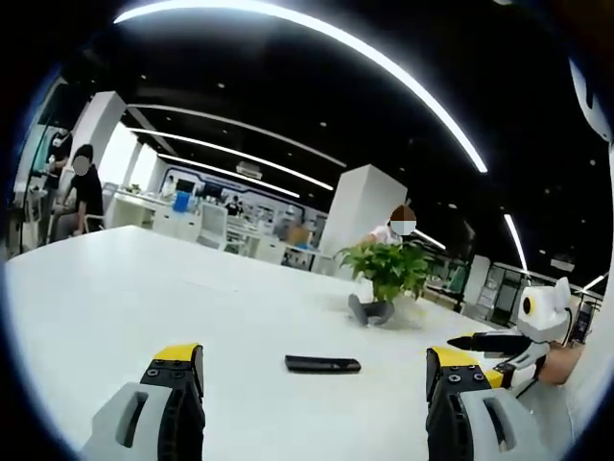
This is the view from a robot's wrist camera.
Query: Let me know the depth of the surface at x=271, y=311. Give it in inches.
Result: 20
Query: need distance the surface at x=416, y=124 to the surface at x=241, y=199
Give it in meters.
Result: 4.05
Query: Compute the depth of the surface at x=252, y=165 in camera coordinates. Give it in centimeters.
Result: 445
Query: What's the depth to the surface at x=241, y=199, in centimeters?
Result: 456
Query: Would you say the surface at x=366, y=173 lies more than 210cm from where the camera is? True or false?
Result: true
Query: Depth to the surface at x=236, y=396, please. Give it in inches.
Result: 8
